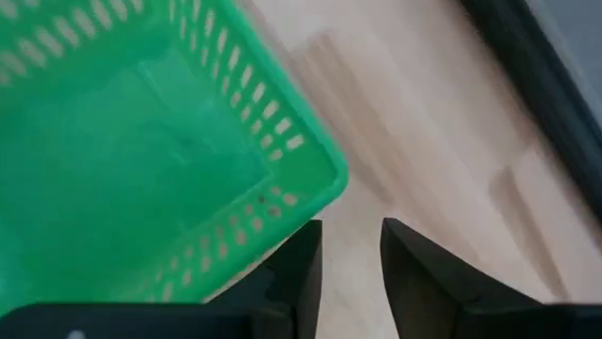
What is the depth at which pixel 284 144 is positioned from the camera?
5.82 inches

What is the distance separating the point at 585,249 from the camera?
0.198m

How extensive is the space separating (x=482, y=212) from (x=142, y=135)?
0.176m

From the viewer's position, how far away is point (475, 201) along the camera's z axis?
18.6 centimetres

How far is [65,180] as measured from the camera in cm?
14.1

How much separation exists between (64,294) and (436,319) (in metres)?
0.143

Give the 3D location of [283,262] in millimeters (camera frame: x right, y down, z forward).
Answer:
(-4, 20, 74)

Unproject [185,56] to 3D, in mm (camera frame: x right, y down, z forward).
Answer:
(-49, -48, 150)

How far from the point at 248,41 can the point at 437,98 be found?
0.367ft

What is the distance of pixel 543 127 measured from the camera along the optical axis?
7.48 inches

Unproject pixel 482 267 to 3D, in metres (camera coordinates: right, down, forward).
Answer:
(0.101, 0.055, 0.185)

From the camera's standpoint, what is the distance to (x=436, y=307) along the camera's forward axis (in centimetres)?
6.4

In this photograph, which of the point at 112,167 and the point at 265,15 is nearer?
the point at 112,167

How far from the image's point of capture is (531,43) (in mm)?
180

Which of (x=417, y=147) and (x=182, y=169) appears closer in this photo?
(x=182, y=169)

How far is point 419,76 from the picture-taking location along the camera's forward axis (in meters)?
0.185

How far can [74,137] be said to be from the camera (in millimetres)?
142

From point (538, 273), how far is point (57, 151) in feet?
0.817

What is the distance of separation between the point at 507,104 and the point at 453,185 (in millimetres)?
60

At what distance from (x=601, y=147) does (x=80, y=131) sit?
26.3 cm

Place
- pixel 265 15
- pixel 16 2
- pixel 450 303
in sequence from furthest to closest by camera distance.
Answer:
pixel 265 15 → pixel 16 2 → pixel 450 303

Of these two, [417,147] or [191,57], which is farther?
[417,147]

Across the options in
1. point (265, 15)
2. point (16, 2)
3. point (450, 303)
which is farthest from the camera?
point (265, 15)
